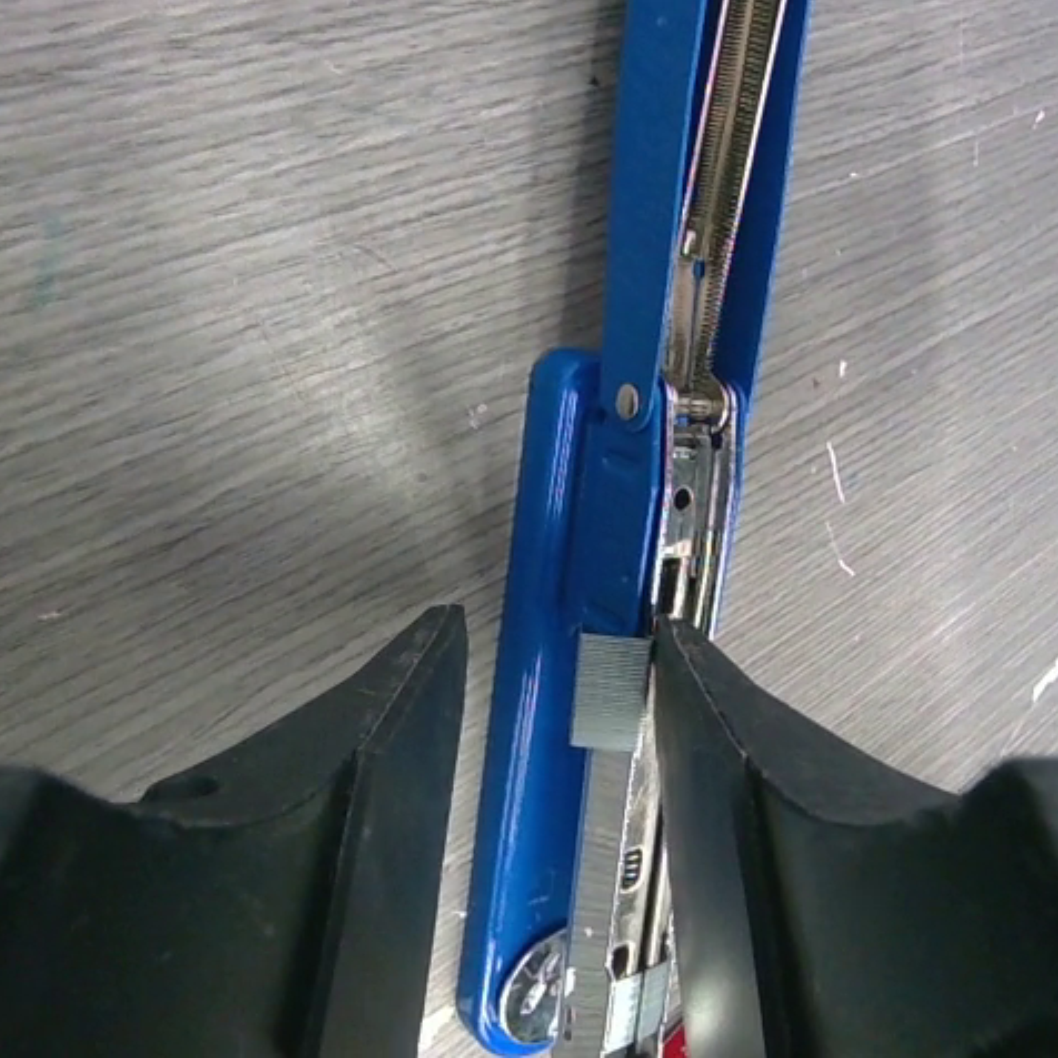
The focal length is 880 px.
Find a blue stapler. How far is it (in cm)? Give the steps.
Location: (627, 481)
Endpoints: (516, 504), (729, 534)
Size in the image = √((729 - 516)² + (534 - 504)²) = 215 px
Physical size ≈ 3.8 cm
Distance = focal length × physical size / size in the image = 880 × 3.8 / 215 = 15.6 cm
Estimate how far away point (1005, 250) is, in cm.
22.3
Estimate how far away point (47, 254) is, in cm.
11.3
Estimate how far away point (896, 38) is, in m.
0.184
